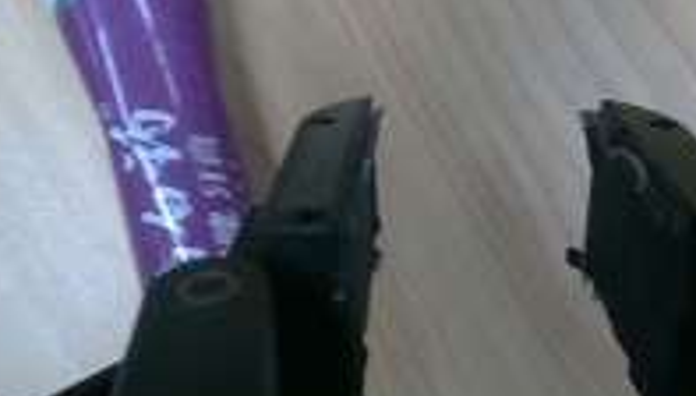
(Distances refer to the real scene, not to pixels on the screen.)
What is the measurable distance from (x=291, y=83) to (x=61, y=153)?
52 mm

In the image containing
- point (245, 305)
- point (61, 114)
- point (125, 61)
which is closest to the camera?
point (245, 305)

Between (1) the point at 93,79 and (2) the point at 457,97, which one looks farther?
(2) the point at 457,97

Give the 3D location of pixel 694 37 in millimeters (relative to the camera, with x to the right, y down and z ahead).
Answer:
(87, -40, 184)

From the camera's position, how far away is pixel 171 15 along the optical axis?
0.488 feet

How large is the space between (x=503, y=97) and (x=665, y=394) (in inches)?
4.45

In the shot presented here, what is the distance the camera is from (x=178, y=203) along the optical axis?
5.81 inches

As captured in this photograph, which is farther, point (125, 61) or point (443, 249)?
point (443, 249)

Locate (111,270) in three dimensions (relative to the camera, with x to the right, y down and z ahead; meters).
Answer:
(-0.052, 0.016, 0.177)

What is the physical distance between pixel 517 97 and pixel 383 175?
0.123 feet

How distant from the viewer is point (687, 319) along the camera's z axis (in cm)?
7.3

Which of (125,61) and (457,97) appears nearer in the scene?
(125,61)

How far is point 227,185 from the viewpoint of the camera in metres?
0.151

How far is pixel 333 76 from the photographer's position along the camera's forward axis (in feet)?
0.581

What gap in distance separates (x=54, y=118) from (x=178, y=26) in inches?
1.63

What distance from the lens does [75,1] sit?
147mm

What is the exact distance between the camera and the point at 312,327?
0.078m

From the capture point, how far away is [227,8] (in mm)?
173

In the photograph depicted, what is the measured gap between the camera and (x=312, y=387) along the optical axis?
0.264 feet

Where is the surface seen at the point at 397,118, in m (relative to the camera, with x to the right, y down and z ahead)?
(0.012, -0.019, 0.179)

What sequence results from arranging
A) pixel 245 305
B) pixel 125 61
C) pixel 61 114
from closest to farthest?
pixel 245 305, pixel 125 61, pixel 61 114

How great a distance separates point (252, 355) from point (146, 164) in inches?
3.52
